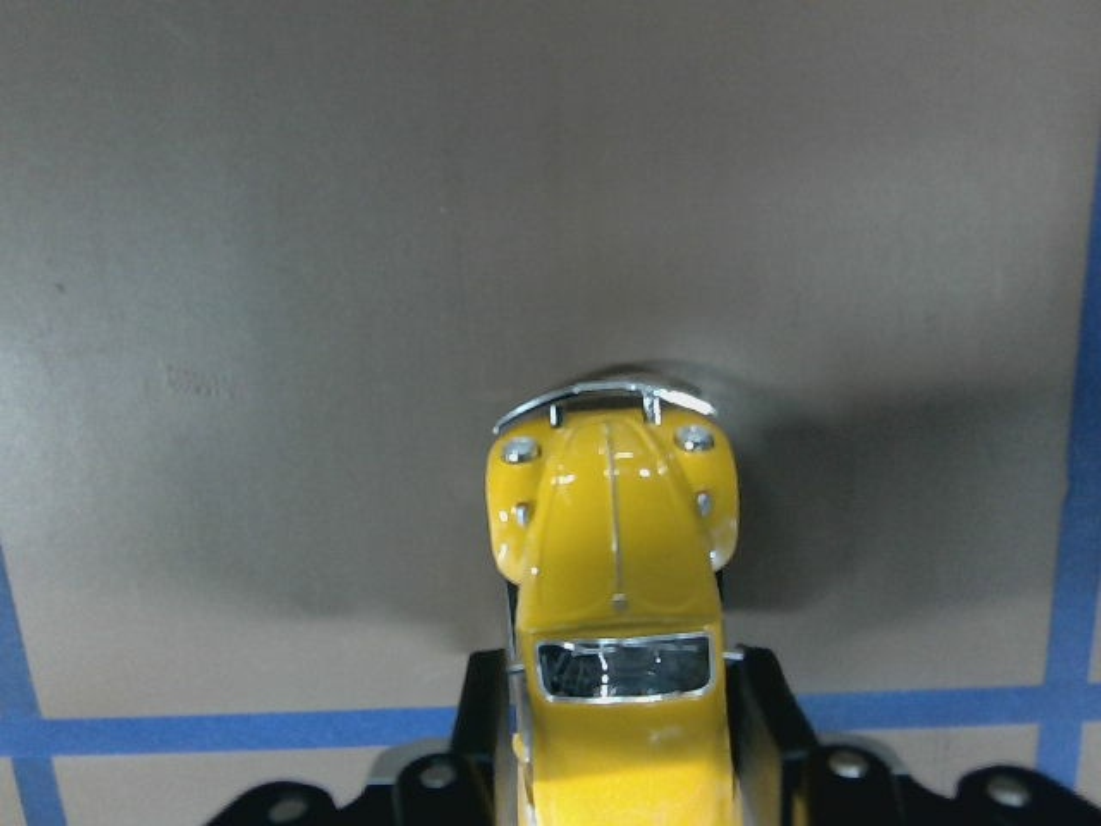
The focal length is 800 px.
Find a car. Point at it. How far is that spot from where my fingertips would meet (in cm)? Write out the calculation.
Where the fingertips would meet: at (617, 702), depth ≈ 16.0 cm
Car: at (615, 570), depth ≈ 13.5 cm
Forward = object depth − fingertip depth = 13.5 − 16.0 = -2.5 cm
Right of the fingertips ≈ -0.2 cm
Down from the fingertips ≈ -3.1 cm
Total distance = √(forward² + right² + down²) = √((-2.5)² + (-0.2)² + (-3.1)²) = 4.0 cm
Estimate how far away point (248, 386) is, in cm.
16.7
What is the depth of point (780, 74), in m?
0.152
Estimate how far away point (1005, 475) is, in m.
0.170
